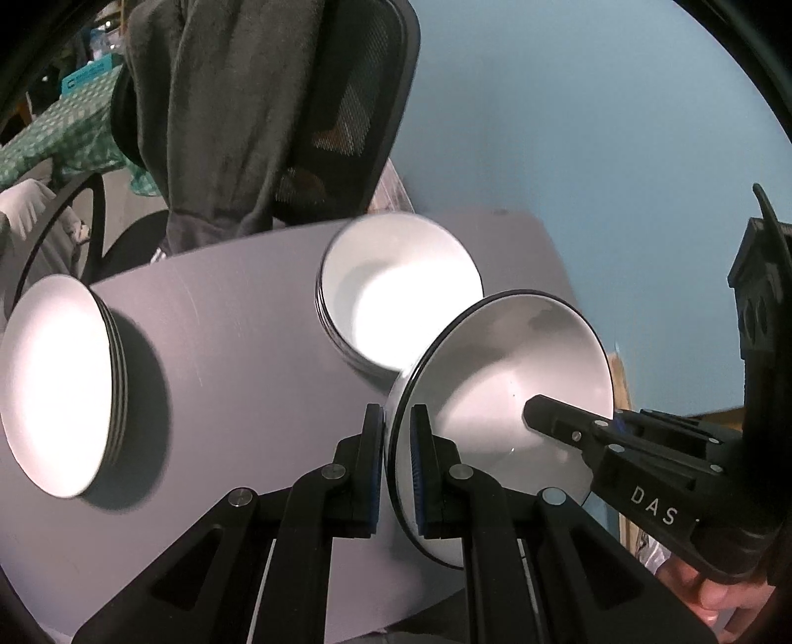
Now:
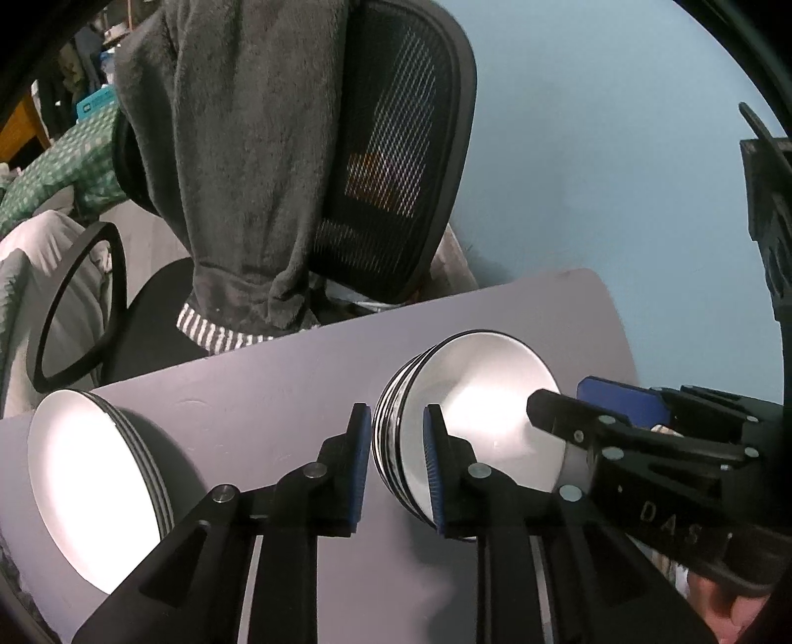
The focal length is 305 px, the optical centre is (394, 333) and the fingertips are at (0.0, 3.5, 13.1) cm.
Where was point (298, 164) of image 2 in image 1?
[273, 112]
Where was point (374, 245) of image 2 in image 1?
[329, 185]
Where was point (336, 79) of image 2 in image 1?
[312, 45]
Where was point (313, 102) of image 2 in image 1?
[291, 63]
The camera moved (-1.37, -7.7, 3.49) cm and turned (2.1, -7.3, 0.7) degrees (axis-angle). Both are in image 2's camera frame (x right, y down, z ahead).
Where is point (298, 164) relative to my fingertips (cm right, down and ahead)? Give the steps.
In image 1: (273, 112)
Lens distortion: too large to triangulate
Depth by eye ≈ 25.0 cm
Right of the camera ≈ -9.3 cm
Down from the camera ≈ -16.2 cm
From the fingertips = (right, down, depth) − fingertips = (-9.3, -16.2, 25.0) − (0.0, 3.5, 13.1) = (-9.3, -19.7, 11.9) cm
Is that point where the fingertips would close? no
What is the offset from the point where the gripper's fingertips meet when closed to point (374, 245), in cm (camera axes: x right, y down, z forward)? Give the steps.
In image 1: (329, 185)
Lens distortion: too large to triangulate
Depth by eye ≈ 31.5 cm
Right of the camera ≈ -2.2 cm
Down from the camera ≈ -9.4 cm
From the fingertips = (right, down, depth) − fingertips = (-2.2, -9.4, 31.5) − (0.0, 3.5, 13.1) = (-2.2, -12.9, 18.4) cm
Is that point where the fingertips would close? no
